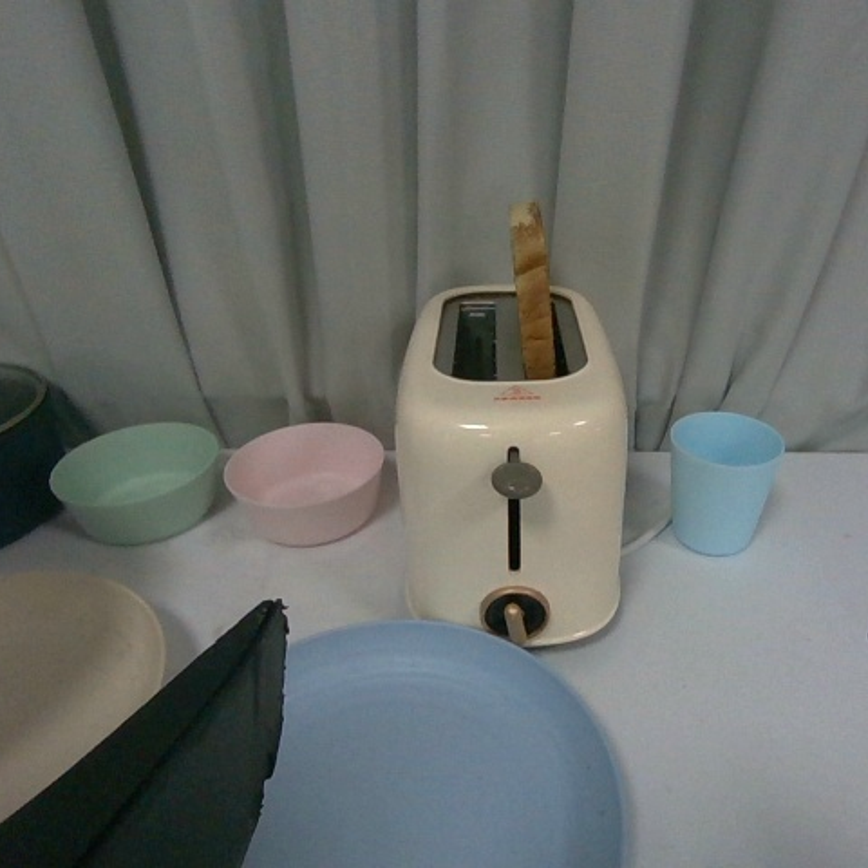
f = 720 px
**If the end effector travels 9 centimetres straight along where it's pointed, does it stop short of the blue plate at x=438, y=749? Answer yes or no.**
Yes

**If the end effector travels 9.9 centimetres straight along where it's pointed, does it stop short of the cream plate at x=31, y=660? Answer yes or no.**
Yes

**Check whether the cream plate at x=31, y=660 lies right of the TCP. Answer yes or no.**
No

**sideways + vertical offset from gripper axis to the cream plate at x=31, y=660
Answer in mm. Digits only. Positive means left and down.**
284, 256

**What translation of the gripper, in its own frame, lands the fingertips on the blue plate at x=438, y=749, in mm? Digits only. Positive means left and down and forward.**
37, 252, 165

